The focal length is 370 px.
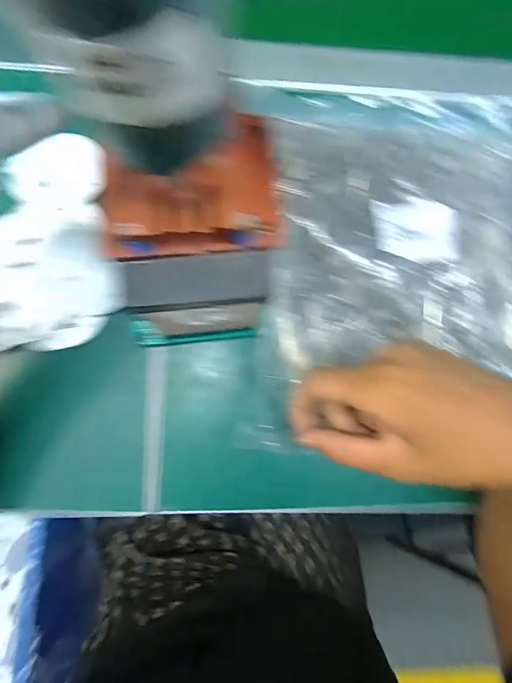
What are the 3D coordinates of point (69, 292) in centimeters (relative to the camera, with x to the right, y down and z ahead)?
(-13.6, -3.7, 28.3)

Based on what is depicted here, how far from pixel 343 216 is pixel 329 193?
0.020 metres

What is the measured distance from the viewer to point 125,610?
376 millimetres

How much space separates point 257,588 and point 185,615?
0.073m

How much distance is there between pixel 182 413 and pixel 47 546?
28.9cm

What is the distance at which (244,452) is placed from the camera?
30.3 cm

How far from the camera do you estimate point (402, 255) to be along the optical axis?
0.869 feet

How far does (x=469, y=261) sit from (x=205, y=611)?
1.322 ft

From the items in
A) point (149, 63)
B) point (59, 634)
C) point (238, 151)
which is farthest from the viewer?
point (59, 634)

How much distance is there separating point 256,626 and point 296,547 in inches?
3.17

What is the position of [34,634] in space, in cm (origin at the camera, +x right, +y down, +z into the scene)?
(-23.8, 31.5, 43.0)

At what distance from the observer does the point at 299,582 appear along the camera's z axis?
1.327 ft

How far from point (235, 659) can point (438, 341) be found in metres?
0.350

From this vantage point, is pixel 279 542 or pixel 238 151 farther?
pixel 279 542

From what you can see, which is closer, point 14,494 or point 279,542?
point 14,494

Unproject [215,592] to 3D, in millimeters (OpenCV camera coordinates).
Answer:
(-39, 254, 394)

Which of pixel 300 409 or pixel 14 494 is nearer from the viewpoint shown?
pixel 300 409

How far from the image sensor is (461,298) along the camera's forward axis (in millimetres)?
262

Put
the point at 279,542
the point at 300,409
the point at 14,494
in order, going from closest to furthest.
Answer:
the point at 300,409
the point at 14,494
the point at 279,542

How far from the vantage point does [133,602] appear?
0.380 meters

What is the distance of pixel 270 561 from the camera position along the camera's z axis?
0.413 m

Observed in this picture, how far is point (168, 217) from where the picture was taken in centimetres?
19.3

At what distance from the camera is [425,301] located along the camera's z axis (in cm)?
27.5
